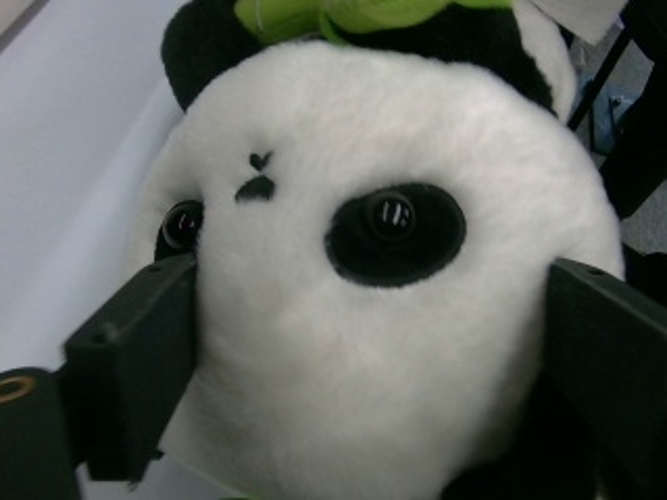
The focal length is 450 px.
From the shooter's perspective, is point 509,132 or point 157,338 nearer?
point 157,338

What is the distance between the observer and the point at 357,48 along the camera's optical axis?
119 millimetres

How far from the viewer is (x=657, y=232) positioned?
1202 millimetres

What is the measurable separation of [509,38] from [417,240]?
0.072 meters

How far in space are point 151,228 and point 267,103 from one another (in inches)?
1.66

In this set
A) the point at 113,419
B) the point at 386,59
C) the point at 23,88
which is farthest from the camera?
the point at 23,88

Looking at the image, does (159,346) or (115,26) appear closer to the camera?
(159,346)

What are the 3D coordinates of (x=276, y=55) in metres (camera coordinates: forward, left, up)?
(0.118, 0.015, 0.051)

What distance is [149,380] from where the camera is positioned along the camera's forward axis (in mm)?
71

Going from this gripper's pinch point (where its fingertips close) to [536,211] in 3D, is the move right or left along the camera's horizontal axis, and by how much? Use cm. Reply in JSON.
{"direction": "right", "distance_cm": 3.2}

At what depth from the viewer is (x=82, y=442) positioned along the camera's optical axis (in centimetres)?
6.4

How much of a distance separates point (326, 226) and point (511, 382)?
4.7cm

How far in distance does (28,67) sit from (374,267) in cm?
25.4

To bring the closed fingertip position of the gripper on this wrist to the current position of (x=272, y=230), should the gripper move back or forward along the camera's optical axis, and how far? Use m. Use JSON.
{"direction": "back", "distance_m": 0.023}

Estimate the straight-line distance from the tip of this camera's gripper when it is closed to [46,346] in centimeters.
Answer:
14.4

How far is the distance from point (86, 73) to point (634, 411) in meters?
0.283

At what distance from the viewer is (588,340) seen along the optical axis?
7.6 centimetres

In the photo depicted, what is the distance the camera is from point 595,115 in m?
1.333

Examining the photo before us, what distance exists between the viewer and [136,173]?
0.734 feet

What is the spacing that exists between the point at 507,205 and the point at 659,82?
1.311 feet

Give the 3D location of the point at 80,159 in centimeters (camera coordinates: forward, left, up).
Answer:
(22.2, 12.6, 4.5)

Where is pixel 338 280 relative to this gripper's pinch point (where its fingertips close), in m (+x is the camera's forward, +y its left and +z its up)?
(-0.025, 0.007, 0.002)

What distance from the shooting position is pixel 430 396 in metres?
0.084

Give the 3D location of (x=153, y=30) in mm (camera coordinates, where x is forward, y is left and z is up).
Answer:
(270, 109, 133)

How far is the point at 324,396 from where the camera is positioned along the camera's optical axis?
8.5 centimetres

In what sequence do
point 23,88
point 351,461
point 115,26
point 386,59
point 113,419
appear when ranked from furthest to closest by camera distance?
point 115,26 > point 23,88 > point 386,59 > point 351,461 > point 113,419
